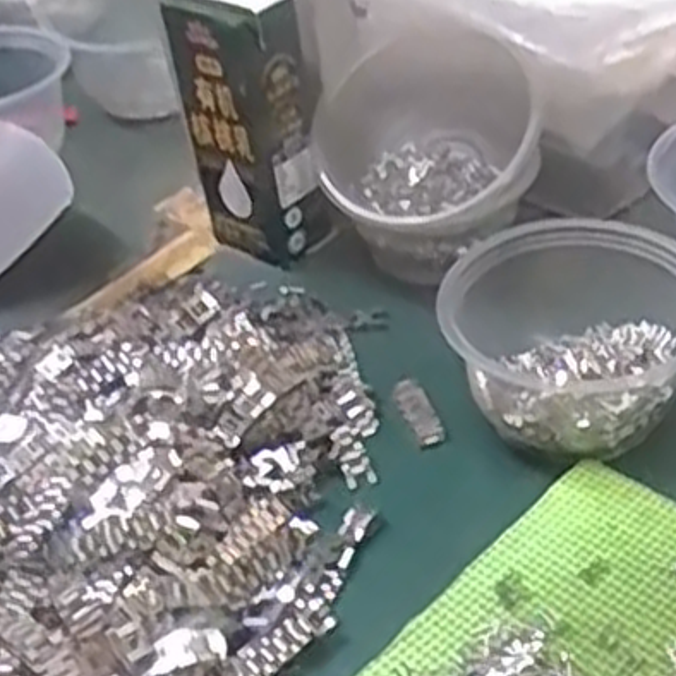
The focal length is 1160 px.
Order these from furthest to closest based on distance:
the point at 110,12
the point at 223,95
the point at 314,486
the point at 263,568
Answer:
1. the point at 110,12
2. the point at 223,95
3. the point at 314,486
4. the point at 263,568

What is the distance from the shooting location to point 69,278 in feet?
2.13

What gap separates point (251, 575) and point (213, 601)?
0.057 ft

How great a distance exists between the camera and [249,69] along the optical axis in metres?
0.58

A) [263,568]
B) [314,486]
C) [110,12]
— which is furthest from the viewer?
[110,12]

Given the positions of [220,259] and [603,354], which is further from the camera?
[220,259]

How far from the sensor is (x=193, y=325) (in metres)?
0.57

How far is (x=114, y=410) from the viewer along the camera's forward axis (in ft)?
1.64

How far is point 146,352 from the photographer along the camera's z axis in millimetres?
529

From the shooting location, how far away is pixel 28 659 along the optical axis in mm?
397

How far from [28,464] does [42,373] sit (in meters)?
0.06

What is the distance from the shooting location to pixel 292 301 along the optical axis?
2.012ft

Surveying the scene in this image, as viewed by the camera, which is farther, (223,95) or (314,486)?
(223,95)

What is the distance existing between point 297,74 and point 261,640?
0.981ft

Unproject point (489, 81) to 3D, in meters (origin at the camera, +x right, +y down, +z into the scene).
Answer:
(0.081, -0.133, 0.634)

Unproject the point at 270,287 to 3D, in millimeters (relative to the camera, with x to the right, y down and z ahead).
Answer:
(-35, -25, 622)

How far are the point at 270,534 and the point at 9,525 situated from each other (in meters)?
0.10

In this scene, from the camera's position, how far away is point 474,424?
0.53 meters

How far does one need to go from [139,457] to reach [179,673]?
106mm

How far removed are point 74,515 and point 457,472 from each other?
0.17 m

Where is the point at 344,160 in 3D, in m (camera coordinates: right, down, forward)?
(0.004, -0.091, 0.628)

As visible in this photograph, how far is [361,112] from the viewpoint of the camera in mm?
632
